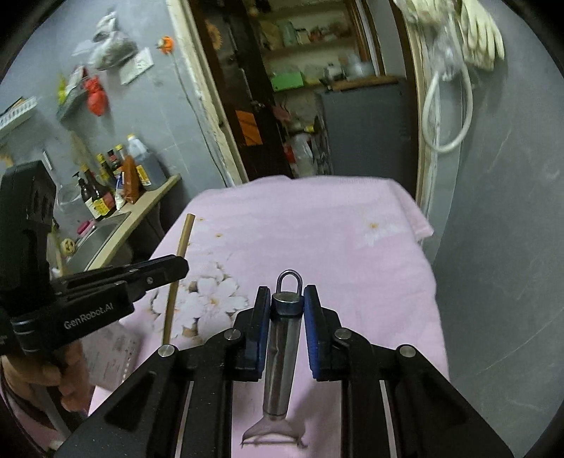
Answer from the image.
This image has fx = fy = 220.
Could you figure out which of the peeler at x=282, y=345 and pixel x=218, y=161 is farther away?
pixel x=218, y=161
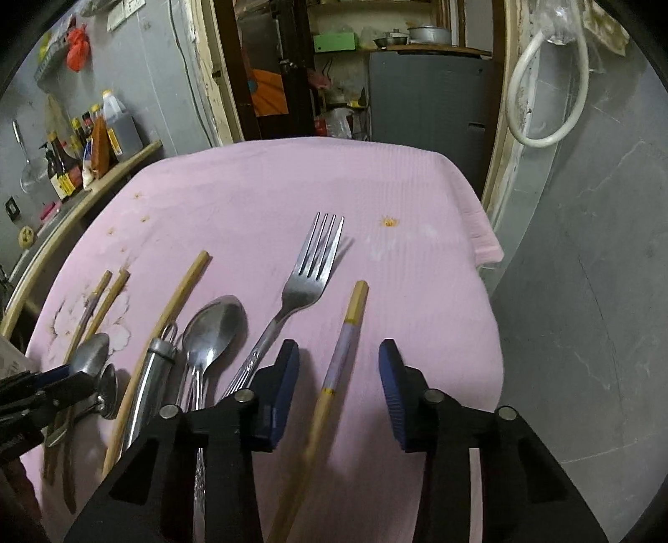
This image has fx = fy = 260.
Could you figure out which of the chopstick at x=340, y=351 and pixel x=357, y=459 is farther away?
chopstick at x=340, y=351
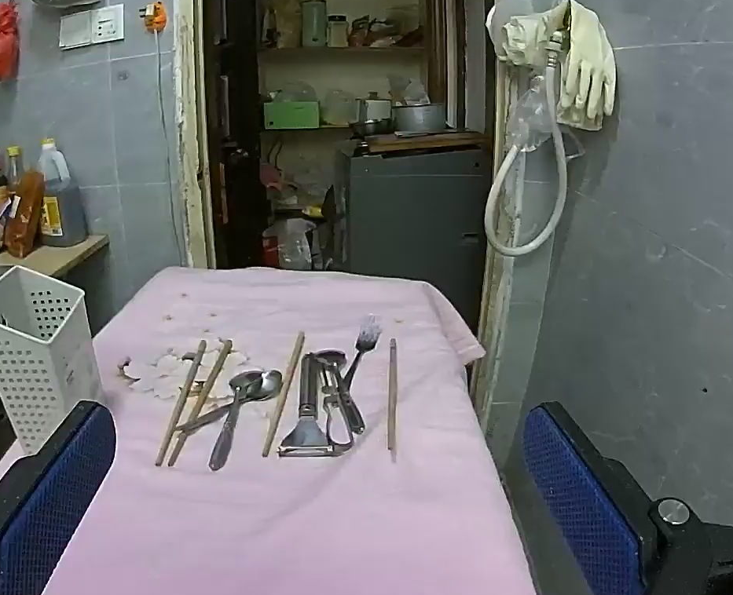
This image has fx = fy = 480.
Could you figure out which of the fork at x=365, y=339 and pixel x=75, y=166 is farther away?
pixel x=75, y=166
